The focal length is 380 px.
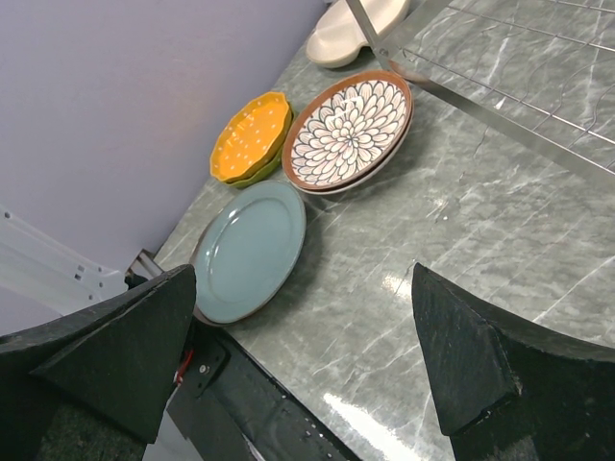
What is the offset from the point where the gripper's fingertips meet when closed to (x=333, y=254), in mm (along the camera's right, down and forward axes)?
(29, 15, 336)

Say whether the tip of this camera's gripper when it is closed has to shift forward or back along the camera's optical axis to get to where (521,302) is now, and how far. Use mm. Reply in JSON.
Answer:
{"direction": "forward", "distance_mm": 186}

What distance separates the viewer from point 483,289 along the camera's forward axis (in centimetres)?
35.9

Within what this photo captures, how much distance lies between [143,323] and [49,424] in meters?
0.036

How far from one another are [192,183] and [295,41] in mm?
411

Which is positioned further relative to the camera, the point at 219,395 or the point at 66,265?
the point at 219,395

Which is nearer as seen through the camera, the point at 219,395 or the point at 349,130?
the point at 219,395

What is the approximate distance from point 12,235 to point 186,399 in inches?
11.45

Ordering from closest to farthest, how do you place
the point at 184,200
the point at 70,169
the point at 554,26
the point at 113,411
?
the point at 113,411
the point at 554,26
the point at 70,169
the point at 184,200

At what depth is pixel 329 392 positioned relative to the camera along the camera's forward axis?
0.398m

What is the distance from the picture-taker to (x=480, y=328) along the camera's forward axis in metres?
0.085

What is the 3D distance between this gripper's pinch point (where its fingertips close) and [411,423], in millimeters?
262

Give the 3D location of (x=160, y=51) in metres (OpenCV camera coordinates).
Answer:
(-0.286, -0.330, 0.695)

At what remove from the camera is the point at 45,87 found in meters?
0.599

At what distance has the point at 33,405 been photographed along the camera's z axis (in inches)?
2.57

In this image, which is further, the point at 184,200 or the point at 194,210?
the point at 184,200

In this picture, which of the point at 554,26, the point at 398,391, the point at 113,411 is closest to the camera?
the point at 113,411

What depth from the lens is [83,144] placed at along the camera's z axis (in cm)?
65.6

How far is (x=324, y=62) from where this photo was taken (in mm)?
682

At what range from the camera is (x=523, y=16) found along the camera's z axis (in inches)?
19.73

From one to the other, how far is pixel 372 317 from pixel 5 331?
0.659m

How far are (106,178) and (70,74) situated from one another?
180mm

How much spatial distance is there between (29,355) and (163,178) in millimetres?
755

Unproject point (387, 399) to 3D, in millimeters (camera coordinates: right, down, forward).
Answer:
(70, 163, 360)

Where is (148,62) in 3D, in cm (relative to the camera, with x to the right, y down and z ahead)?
(-30.6, -30.5, 68.7)

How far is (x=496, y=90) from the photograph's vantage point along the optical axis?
42.8 centimetres

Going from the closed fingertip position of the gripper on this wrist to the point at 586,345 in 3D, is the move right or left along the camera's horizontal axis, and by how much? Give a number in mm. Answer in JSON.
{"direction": "right", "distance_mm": 59}
